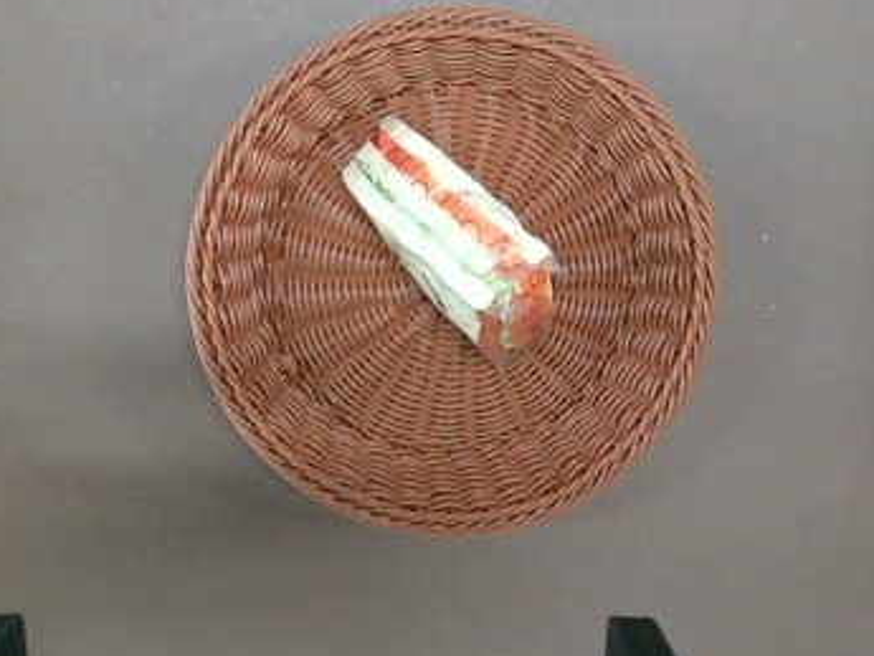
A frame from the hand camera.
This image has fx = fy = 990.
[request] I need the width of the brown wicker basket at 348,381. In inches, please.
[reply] About 11.4 in.
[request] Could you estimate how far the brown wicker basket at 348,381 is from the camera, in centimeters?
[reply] About 58.8 cm.
